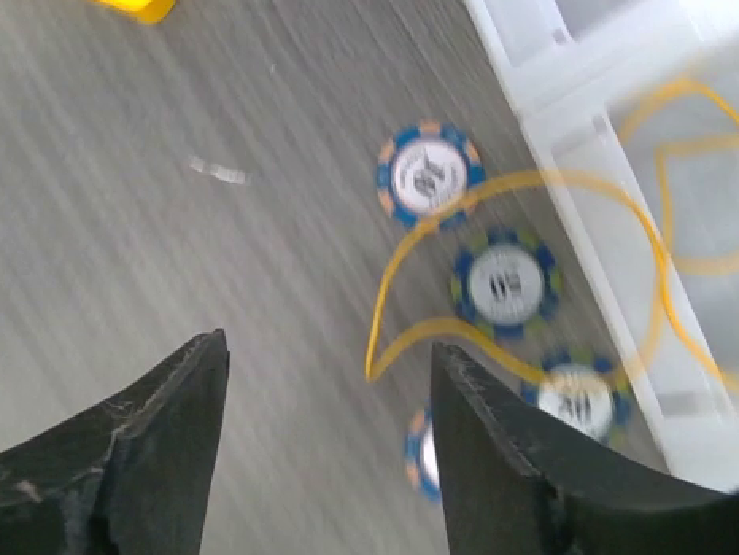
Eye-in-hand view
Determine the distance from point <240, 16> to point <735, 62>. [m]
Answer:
approx. 0.184 m
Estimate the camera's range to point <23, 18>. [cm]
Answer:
approx. 27.3 cm
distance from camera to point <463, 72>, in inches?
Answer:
approx. 10.3 in
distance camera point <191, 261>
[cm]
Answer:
approx. 26.8 cm
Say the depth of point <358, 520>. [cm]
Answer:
approx. 26.4 cm
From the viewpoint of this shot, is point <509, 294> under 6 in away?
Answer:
no
